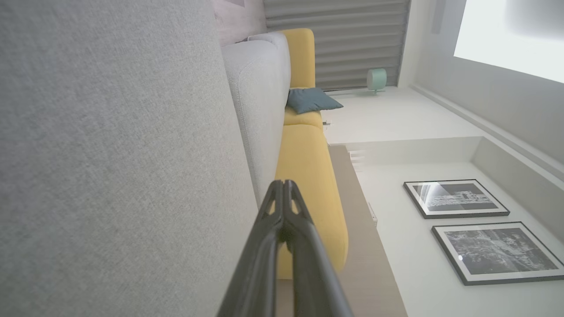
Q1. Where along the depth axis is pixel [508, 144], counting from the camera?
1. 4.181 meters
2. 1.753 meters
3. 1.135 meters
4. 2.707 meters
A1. 2.

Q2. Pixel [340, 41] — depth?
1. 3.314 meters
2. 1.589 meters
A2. 1.

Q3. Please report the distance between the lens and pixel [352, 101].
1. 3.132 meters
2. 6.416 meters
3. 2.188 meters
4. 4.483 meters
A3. 1.

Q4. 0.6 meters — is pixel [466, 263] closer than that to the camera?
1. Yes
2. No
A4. 2.

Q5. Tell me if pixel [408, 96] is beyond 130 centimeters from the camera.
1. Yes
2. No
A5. 1.

